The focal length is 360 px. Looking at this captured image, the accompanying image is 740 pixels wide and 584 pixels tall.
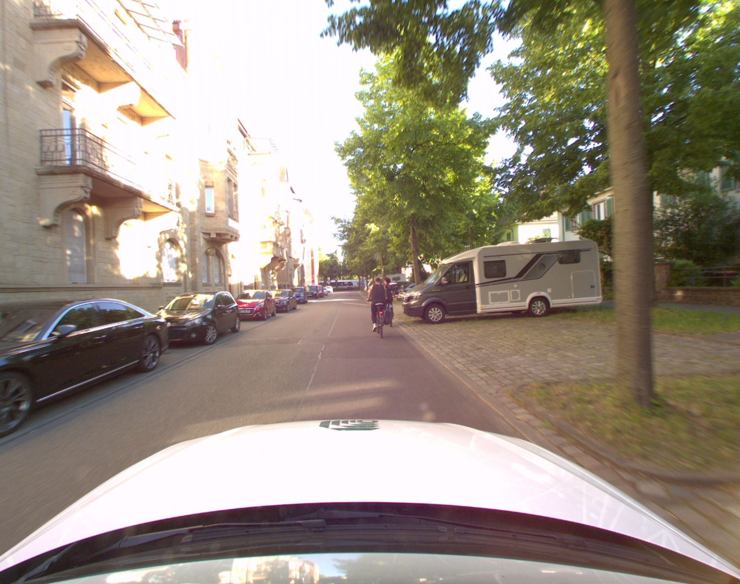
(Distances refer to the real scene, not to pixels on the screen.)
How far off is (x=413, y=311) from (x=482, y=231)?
53.9 feet

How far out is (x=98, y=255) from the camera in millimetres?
10162

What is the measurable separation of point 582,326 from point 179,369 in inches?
404

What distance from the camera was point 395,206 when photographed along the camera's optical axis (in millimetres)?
17055

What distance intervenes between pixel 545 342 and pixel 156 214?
43.2ft

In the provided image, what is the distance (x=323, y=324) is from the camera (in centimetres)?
1415

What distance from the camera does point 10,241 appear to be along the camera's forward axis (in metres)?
7.36

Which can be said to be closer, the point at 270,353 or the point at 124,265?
the point at 270,353

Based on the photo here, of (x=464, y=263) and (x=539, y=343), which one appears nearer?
(x=539, y=343)

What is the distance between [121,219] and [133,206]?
1.75 feet

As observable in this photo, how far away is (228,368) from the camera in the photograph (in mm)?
6972

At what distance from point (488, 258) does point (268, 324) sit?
9330 millimetres

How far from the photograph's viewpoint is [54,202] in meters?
8.24

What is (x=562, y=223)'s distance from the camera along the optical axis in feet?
92.6

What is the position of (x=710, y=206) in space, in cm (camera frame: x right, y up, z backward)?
(1381, 347, -1568)

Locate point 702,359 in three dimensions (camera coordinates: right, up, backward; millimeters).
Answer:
(5232, -1053, -6132)

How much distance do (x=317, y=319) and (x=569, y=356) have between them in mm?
11734

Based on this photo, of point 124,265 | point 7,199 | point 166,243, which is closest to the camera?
point 7,199

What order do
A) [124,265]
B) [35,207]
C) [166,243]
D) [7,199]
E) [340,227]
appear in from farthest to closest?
[340,227] > [166,243] > [124,265] > [35,207] > [7,199]

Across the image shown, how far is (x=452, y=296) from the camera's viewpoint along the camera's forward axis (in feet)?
42.8

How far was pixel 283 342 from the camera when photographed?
990 cm

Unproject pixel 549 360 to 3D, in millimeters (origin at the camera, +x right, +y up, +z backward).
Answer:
(3163, -1192, -6681)

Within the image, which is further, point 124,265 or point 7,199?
point 124,265
